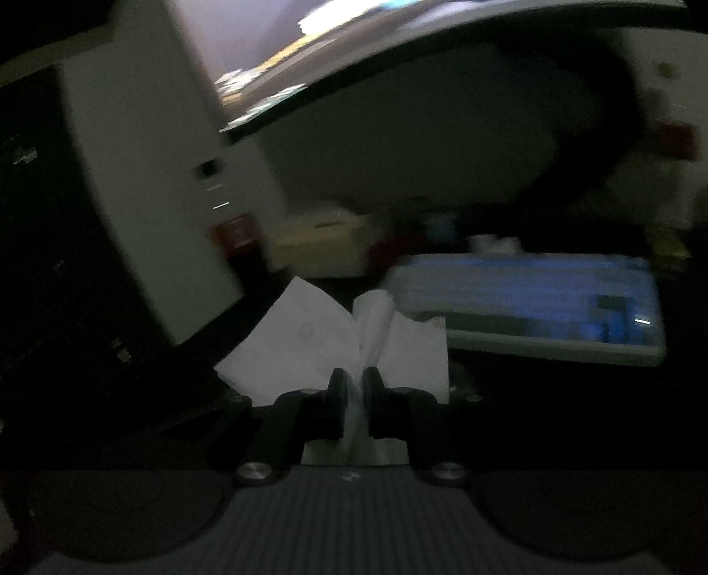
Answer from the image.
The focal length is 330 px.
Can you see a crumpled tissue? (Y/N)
Y
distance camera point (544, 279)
Looks like 11 inches.
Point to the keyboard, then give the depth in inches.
(531, 304), 11 inches
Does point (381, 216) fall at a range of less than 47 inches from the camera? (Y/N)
Y
